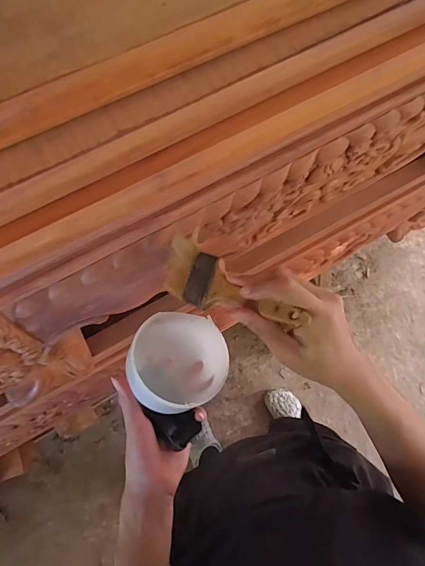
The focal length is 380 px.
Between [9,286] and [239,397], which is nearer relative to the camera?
[9,286]

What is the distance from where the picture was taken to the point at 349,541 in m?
0.322

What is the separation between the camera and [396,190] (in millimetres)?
836

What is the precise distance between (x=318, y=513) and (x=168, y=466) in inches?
6.97

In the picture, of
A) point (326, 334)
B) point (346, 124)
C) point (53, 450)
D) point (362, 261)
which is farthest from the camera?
point (362, 261)

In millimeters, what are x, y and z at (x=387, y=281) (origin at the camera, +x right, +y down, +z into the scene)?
(781, -7, 1684)

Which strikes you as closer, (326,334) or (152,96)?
(152,96)

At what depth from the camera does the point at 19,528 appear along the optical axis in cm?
142.6

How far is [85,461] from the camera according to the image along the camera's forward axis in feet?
5.064

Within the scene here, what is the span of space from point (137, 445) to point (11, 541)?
1410 millimetres

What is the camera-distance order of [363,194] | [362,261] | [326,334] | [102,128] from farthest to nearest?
[362,261]
[363,194]
[326,334]
[102,128]

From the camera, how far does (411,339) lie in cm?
161.7

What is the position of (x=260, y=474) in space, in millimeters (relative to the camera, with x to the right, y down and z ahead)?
(66, 266, 523)

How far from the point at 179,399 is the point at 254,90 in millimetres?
357

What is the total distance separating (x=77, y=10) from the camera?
27.3 cm

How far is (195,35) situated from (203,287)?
224mm

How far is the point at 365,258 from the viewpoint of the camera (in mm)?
1734

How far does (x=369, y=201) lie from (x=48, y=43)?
72.3 cm

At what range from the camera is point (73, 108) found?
27.3cm

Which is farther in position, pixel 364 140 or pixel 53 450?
pixel 53 450

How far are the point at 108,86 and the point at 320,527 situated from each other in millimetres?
413

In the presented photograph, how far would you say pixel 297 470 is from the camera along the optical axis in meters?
0.515

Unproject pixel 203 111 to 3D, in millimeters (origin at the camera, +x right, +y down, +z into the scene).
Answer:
(-7, -137, 301)
